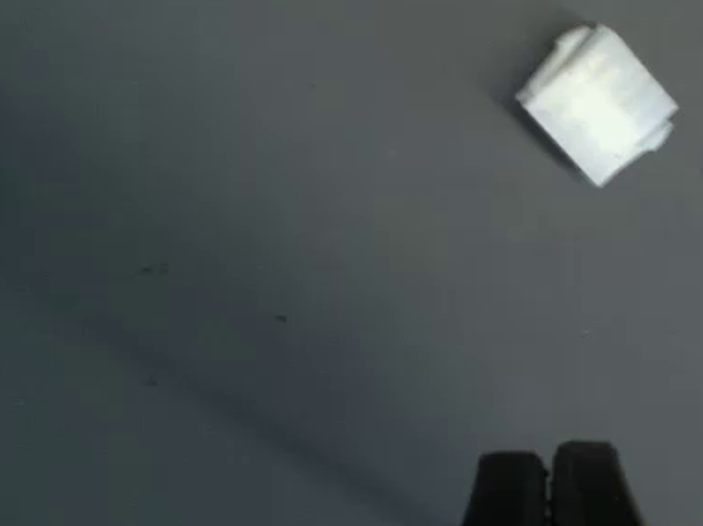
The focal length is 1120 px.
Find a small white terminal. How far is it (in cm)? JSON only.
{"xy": [598, 107], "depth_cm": 23.4}
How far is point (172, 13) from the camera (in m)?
0.22
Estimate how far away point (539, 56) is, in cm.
24.0
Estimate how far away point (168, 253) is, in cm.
23.8
